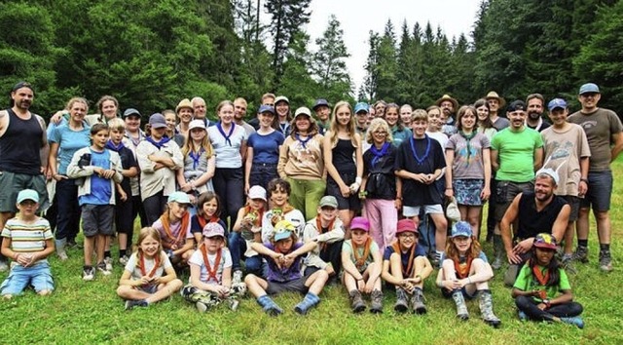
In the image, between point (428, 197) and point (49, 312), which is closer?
point (49, 312)

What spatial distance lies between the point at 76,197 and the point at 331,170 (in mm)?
3971

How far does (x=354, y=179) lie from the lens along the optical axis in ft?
21.5

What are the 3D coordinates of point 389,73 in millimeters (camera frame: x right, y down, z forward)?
(10520, -13265, 62125)

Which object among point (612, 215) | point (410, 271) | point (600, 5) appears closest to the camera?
point (410, 271)

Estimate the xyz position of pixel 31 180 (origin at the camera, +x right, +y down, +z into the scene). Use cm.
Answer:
(-387, 11, 640)

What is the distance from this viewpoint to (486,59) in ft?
140

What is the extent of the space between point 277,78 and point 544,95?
22.5 m

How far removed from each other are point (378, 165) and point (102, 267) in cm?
410

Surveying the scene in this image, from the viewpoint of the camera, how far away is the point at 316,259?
19.2 ft

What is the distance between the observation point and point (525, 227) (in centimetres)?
586

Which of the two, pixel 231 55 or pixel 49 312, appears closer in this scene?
pixel 49 312

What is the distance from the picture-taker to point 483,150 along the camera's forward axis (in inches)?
270

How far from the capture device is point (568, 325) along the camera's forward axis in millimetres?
4742

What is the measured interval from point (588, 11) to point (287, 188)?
37.7 metres

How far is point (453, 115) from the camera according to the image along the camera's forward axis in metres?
9.27

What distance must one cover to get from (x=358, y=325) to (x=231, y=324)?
4.29 ft

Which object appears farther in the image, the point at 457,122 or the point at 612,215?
the point at 612,215

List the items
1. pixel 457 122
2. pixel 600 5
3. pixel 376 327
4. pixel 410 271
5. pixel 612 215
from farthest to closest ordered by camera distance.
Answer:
1. pixel 600 5
2. pixel 612 215
3. pixel 457 122
4. pixel 410 271
5. pixel 376 327

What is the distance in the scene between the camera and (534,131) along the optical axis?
679 centimetres

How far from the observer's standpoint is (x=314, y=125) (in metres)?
6.78

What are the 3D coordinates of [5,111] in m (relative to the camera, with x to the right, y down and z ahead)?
(-4.16, -0.83, 6.29)

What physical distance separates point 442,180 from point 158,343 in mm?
4714
